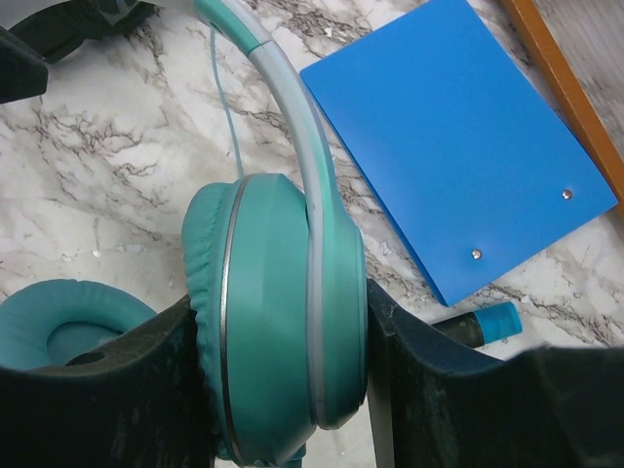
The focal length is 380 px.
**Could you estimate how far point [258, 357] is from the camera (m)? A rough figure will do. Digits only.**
0.09

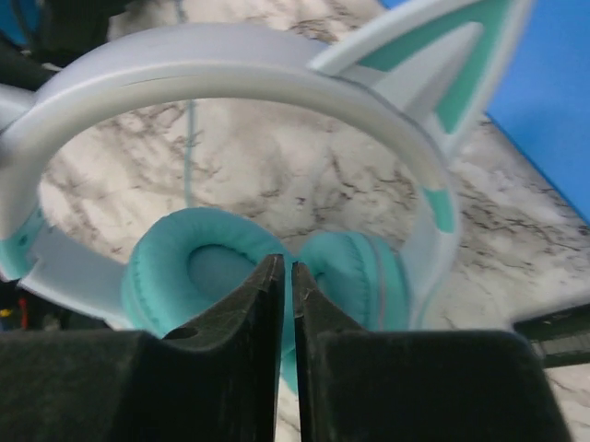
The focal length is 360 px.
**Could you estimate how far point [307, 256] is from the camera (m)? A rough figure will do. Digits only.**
0.18

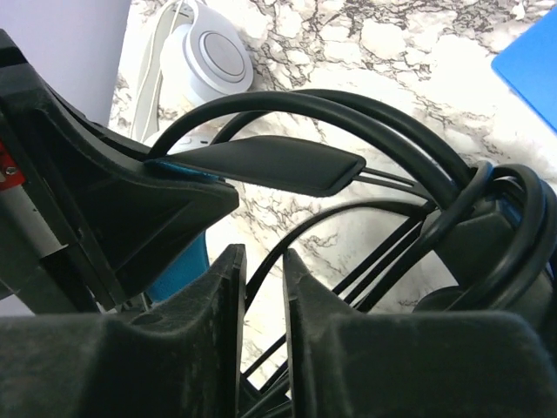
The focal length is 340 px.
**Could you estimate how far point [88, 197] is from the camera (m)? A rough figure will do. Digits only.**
0.12

